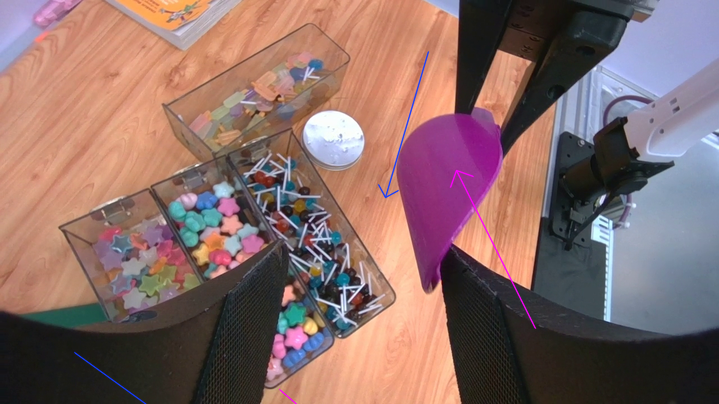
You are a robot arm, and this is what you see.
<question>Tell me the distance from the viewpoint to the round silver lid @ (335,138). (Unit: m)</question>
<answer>roughly 0.493 meters</answer>
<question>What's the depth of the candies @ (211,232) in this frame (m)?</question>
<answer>roughly 0.399 meters</answer>
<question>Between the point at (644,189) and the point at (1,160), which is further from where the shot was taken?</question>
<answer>the point at (644,189)</answer>
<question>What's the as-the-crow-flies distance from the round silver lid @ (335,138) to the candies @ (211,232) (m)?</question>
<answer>roughly 0.199 meters</answer>
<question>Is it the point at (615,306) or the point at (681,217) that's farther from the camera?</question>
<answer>the point at (681,217)</answer>
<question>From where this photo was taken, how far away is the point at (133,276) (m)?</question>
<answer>roughly 0.365 meters</answer>
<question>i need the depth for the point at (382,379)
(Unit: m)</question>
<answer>roughly 0.414 meters</answer>
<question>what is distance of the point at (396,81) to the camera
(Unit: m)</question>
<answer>roughly 0.571 meters</answer>
